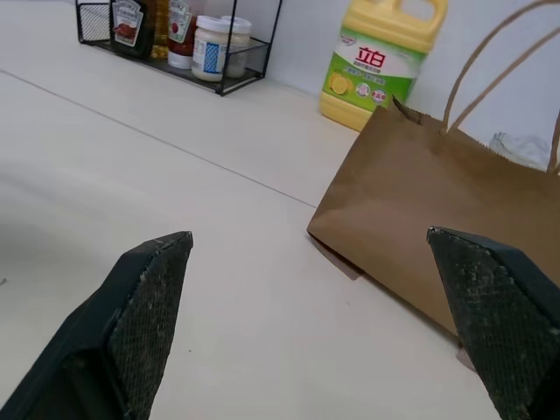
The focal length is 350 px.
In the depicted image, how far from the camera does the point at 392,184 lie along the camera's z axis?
282 millimetres

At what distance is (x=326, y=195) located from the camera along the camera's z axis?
0.315 meters

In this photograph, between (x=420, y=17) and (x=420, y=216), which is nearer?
(x=420, y=216)

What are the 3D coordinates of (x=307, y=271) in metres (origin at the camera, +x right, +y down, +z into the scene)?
(0.026, 0.052, 0.288)

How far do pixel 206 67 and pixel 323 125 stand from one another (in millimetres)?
227

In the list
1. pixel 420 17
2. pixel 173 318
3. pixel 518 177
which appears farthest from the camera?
pixel 420 17

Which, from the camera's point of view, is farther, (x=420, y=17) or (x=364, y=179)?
(x=420, y=17)

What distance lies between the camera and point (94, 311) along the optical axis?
0.062 m

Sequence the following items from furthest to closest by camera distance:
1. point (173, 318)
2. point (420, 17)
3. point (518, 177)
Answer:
point (420, 17) → point (518, 177) → point (173, 318)

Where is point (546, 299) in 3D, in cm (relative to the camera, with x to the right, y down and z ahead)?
(5.0, 1.7, 6.3)

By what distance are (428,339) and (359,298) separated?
0.190ft

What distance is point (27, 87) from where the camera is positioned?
17.15 inches

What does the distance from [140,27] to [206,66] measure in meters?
0.132

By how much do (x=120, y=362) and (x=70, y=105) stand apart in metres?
0.456

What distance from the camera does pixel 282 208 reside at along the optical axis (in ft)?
1.165

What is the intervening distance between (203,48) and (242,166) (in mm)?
305

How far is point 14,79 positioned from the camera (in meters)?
0.445

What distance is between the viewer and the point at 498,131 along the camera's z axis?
62.8 centimetres

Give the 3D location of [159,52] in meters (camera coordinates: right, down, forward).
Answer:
(-0.221, -0.295, 0.650)

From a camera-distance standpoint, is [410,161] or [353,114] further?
[353,114]

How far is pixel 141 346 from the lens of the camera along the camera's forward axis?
0.069 metres

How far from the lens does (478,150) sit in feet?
0.816

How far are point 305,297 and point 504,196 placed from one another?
158 millimetres
